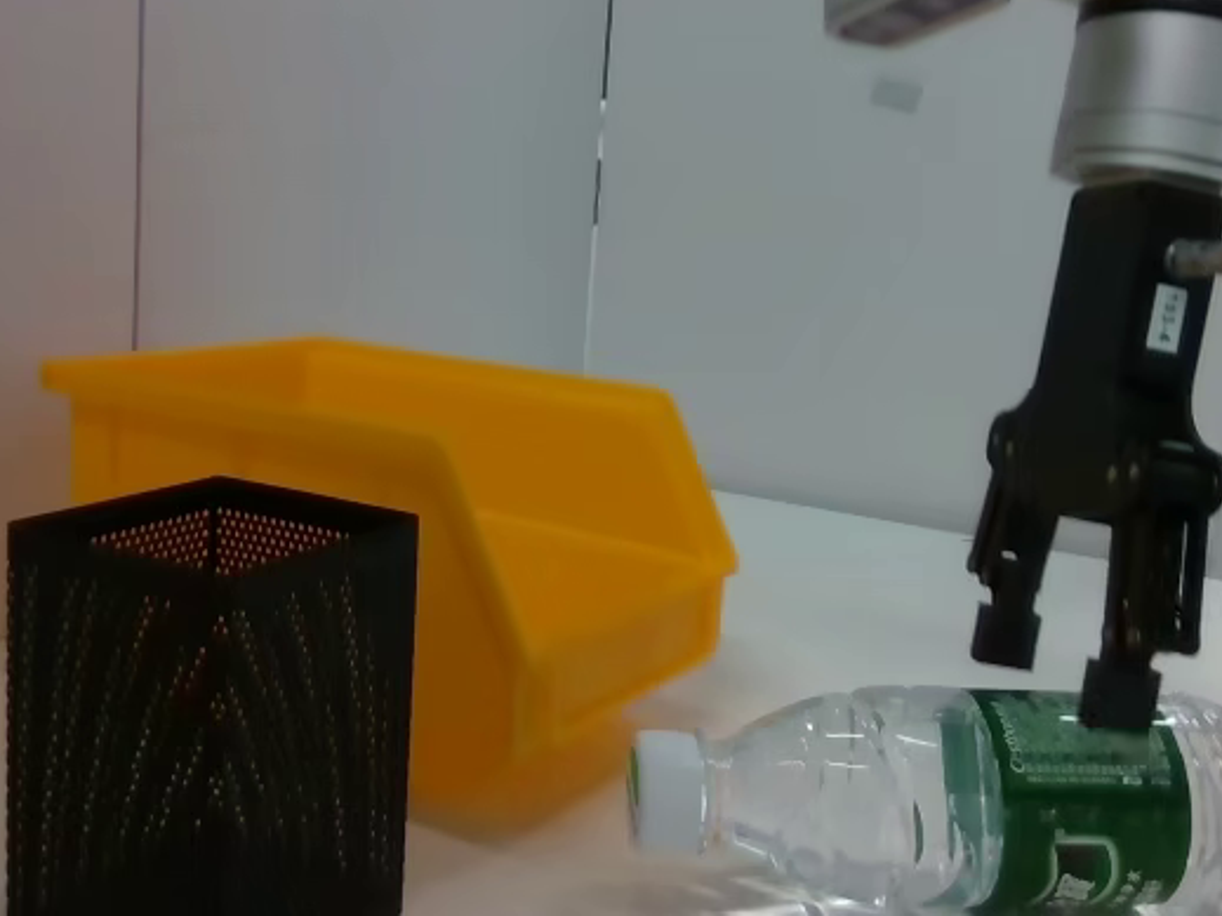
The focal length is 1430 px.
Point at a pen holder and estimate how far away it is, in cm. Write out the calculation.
Pixel: (210, 632)
Edge pixels: (10, 697), (410, 697)
Size in the image = 410 − 10 = 400 px
Physical size ≈ 9.5 cm
Distance = focal length × physical size / size in the image = 1430 × 9.5 / 400 = 34.0 cm
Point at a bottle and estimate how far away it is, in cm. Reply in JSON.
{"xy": [933, 799], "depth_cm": 39.1}
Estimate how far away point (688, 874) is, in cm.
41.9
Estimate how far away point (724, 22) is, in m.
0.92
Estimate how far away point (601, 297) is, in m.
0.97
